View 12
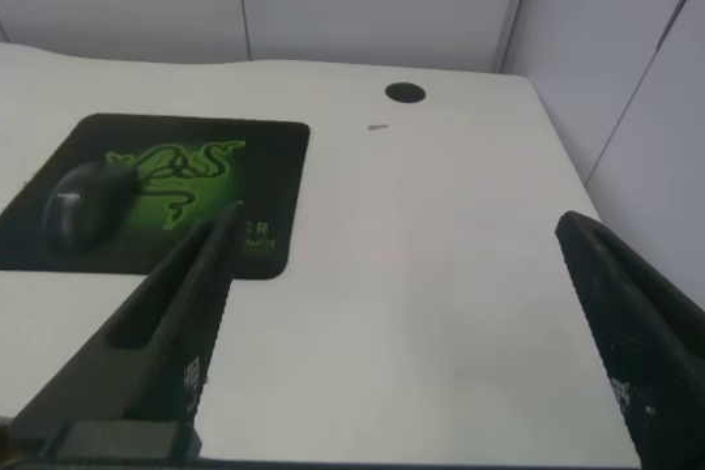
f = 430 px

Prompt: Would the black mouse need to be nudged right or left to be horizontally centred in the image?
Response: right

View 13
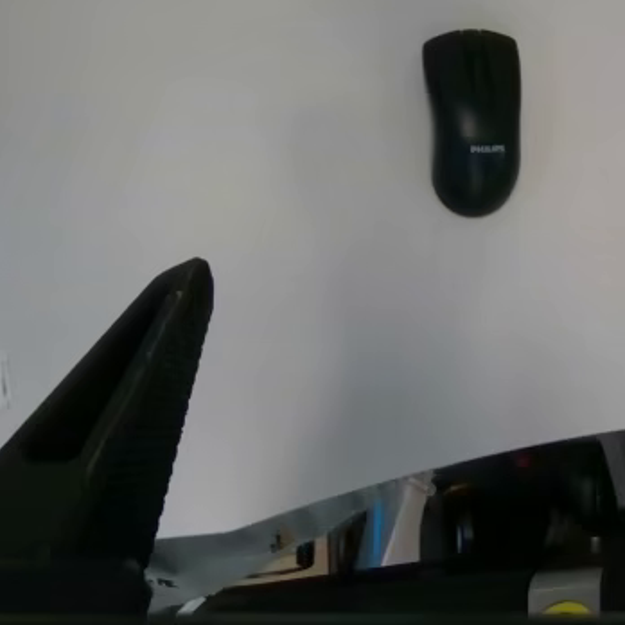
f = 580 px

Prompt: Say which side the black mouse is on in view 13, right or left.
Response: right

